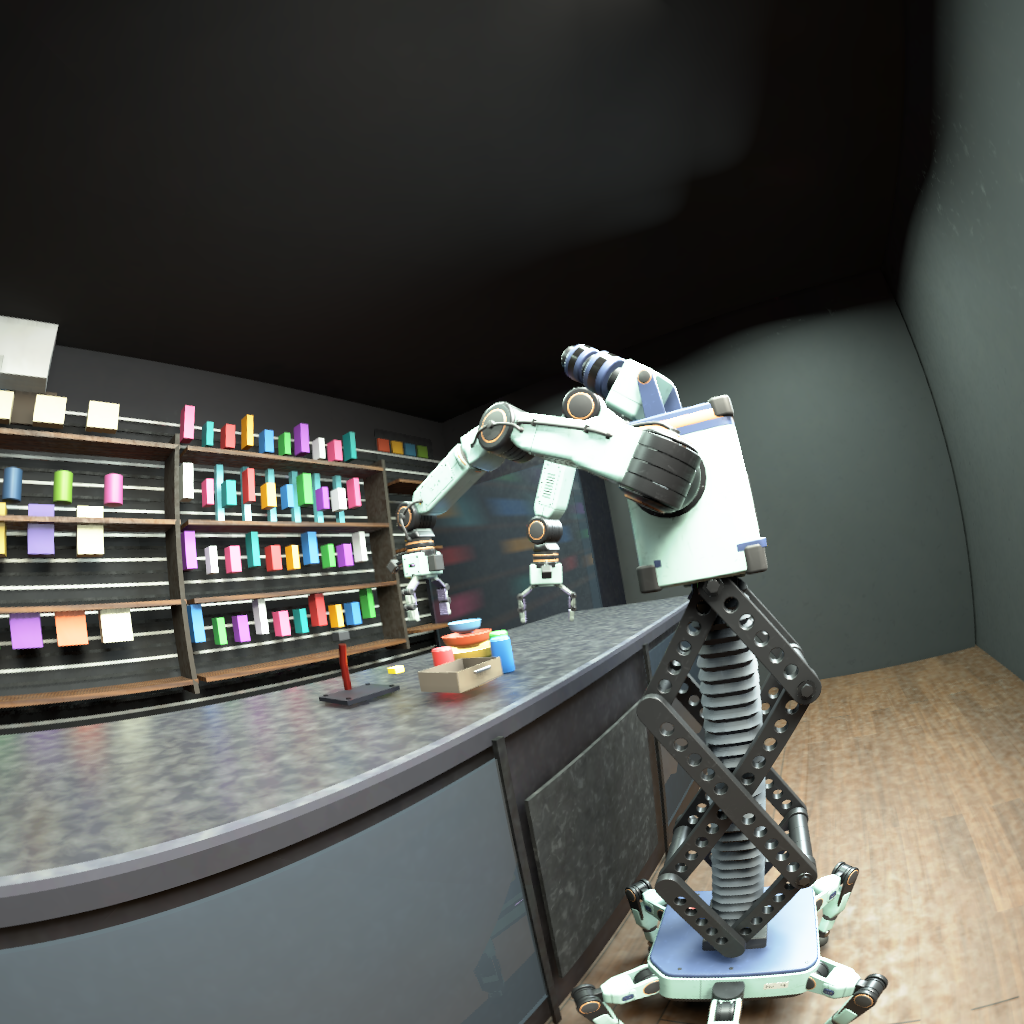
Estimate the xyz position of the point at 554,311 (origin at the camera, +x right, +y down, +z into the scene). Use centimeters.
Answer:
(29.8, -140.6, 312.0)

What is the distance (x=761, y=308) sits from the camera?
3178 mm

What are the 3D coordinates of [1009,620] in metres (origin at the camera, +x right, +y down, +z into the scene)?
(2.930, 0.639, 1.633)

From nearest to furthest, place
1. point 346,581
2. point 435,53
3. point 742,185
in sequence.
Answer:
point 435,53 < point 742,185 < point 346,581

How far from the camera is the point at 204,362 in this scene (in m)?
2.747

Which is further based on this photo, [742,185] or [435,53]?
[742,185]

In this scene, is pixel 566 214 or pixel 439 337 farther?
pixel 439 337

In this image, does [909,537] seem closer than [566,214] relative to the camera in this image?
No

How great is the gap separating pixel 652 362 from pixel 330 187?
112.72 inches

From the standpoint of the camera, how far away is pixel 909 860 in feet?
2.755

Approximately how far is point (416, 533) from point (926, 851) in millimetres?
1898

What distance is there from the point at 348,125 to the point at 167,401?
2.239 meters

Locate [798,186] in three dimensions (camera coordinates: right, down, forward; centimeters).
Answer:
(158.4, -180.0, 185.2)

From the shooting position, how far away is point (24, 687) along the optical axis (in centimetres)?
146.4

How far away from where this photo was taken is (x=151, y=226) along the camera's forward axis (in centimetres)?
146.3

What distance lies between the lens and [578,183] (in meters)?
1.898

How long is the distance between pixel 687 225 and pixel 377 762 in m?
2.868

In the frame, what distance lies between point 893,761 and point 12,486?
446.9 cm

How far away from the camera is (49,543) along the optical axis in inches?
63.16

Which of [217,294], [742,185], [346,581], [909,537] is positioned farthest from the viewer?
[346,581]

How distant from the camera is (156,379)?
99.18 inches

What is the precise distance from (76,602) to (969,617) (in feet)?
18.987

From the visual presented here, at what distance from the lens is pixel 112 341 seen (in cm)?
212.3
